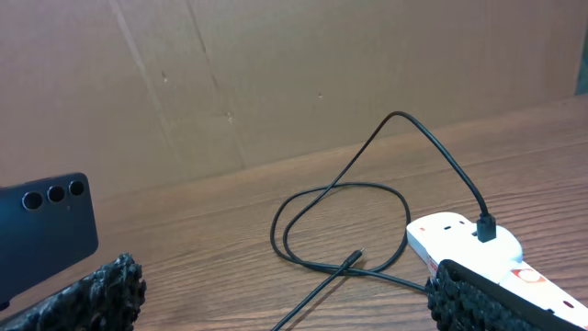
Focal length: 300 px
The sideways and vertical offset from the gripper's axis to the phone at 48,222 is 18.9 centimeters to the left and 6.5 centimeters down.
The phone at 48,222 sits 23.1 centimeters from the gripper's fingertips.
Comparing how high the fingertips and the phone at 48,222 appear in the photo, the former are lower.
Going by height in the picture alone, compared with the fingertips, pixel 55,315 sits lower.
